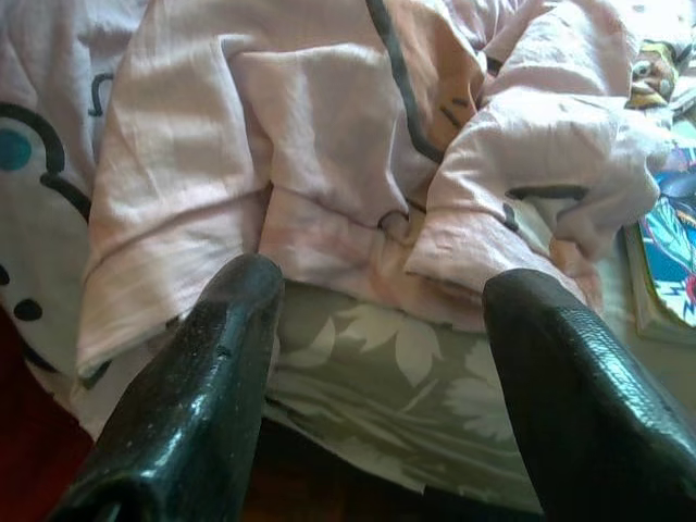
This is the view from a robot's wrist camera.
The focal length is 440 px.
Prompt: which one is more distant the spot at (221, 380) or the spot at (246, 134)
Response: The spot at (246, 134)

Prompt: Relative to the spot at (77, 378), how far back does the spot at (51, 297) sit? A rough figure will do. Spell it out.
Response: One hundred six millimetres

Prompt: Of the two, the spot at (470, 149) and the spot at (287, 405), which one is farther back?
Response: The spot at (287, 405)

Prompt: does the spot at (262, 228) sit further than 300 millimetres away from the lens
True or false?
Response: False

